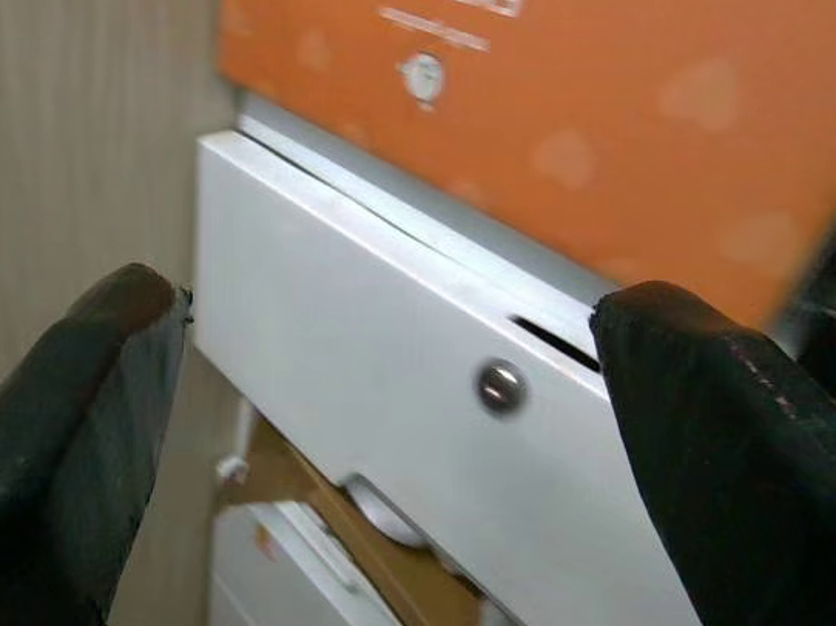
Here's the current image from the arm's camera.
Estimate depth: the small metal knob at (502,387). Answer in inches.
The camera is 9.0 inches from the small metal knob at (502,387).
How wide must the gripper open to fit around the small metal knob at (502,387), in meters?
0.019 meters
